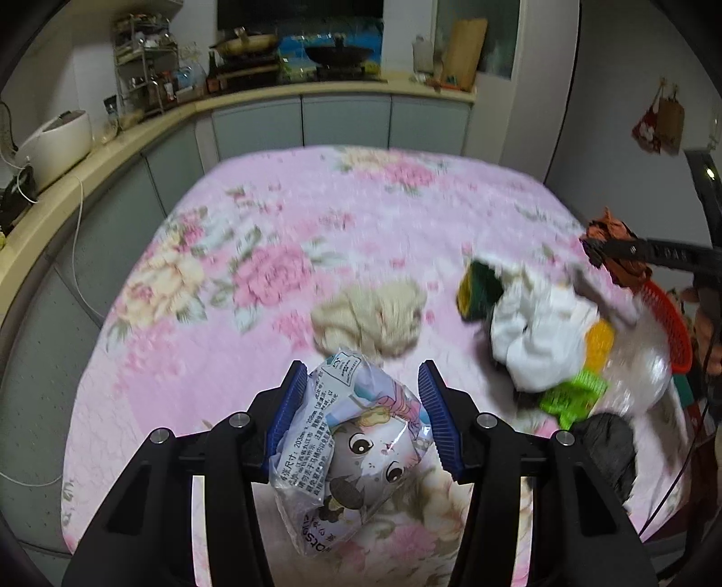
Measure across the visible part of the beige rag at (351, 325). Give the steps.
Physical size ≈ 7.4 cm
Endpoints: (313, 329), (420, 318)
Size in the image = √((420 - 313)² + (329 - 318)²) = 108 px
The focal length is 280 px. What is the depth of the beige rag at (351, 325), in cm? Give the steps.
Depth = focal length × physical size / size in the image = 280 × 7.4 / 108 = 19.2 cm
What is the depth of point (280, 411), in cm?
7.6
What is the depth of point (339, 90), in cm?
86.1
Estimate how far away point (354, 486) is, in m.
0.07
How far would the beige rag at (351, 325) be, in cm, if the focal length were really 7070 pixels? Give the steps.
Depth = focal length × physical size / size in the image = 7070 × 7.4 / 108 = 484.4 cm
